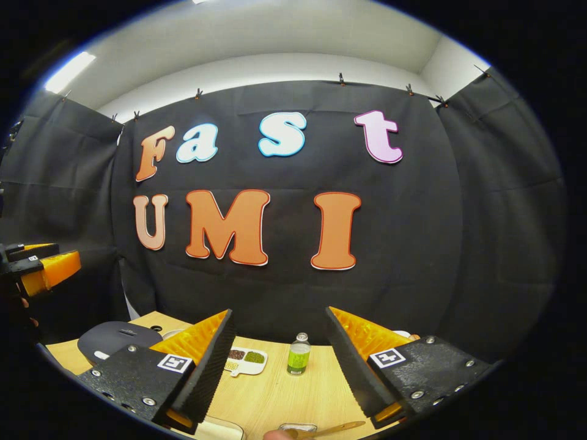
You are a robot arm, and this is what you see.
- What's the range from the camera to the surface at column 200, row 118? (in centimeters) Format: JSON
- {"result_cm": 72.2}
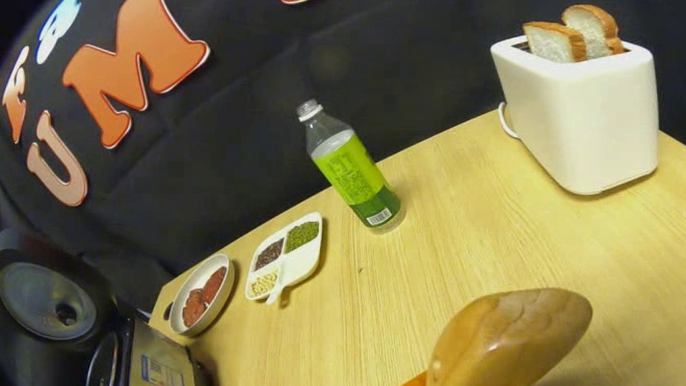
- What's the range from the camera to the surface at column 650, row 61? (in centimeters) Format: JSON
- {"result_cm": 16.8}
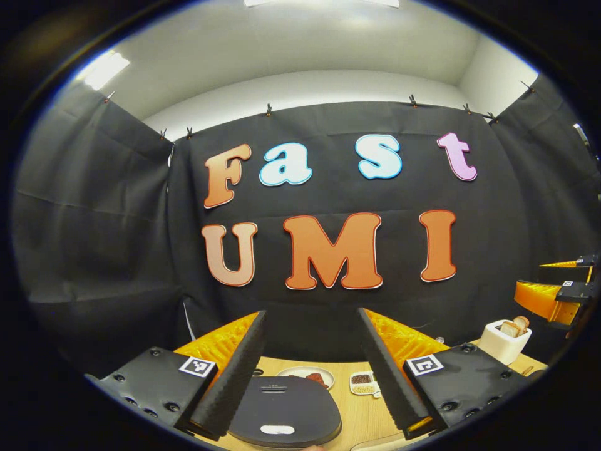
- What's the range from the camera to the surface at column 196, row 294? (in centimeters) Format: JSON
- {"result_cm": 92.6}
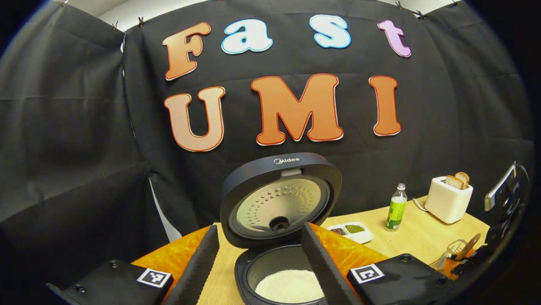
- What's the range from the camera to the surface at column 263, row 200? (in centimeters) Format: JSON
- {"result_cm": 30.9}
